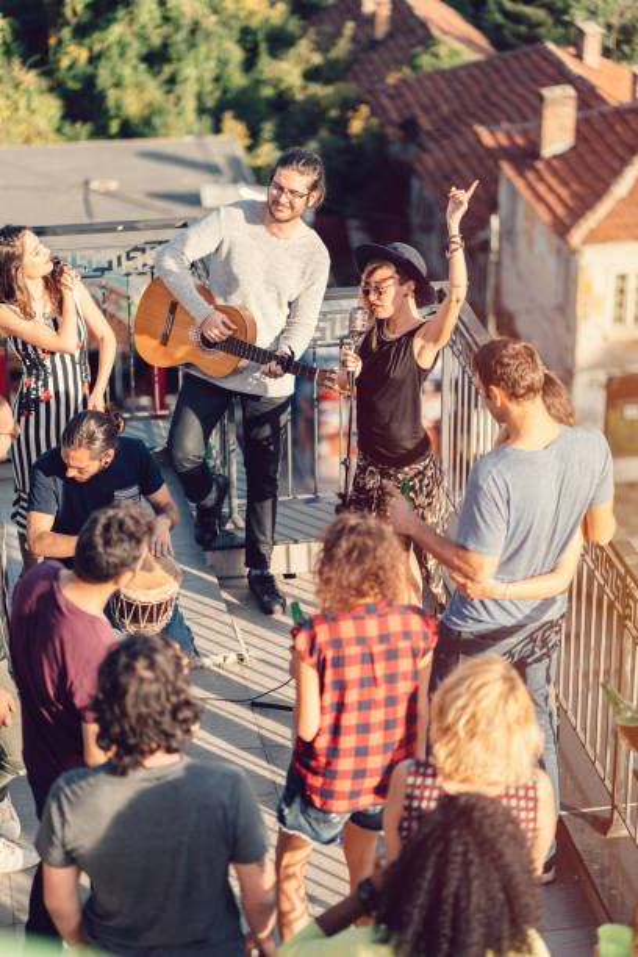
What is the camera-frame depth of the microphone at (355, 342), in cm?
515.6
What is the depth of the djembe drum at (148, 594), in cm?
486.3
